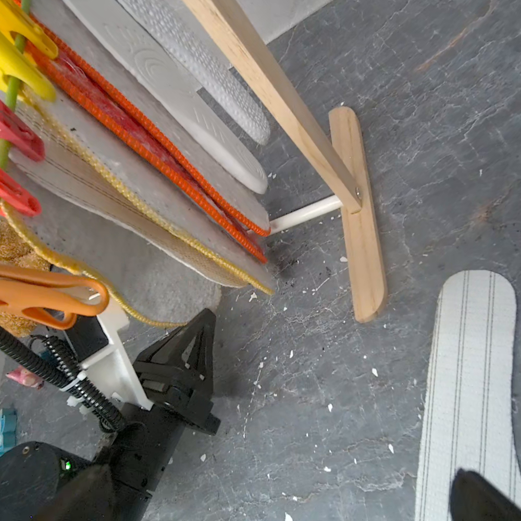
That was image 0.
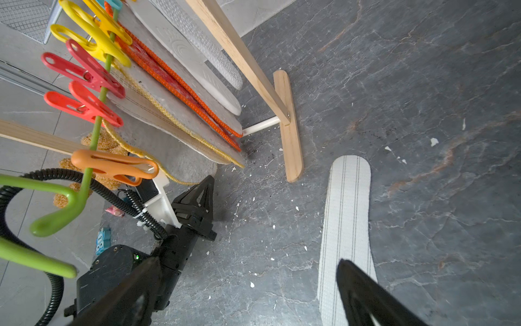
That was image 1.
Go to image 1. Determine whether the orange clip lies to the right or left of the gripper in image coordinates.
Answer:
left
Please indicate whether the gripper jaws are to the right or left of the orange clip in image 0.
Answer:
right
